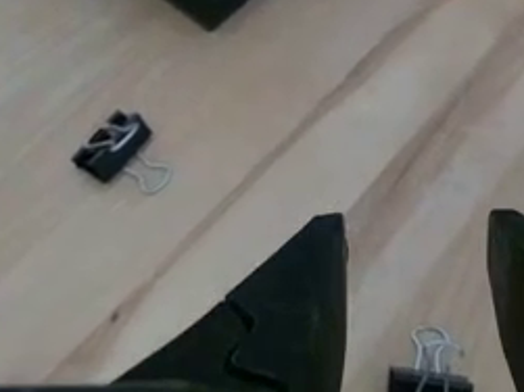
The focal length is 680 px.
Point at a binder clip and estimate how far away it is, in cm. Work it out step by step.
Pixel: (431, 384)
Edges: (388, 369), (470, 382)
Apparent size = √((470 − 388)² + (382 − 369)²) = 83 px
Real size ≈ 3.4 cm
Distance from the camera = focal length × real size ÷ apparent size = 680 × 3.4 ÷ 83 = 27.9 cm
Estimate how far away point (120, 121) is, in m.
0.320
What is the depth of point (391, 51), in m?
0.365
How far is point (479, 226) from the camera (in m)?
0.319
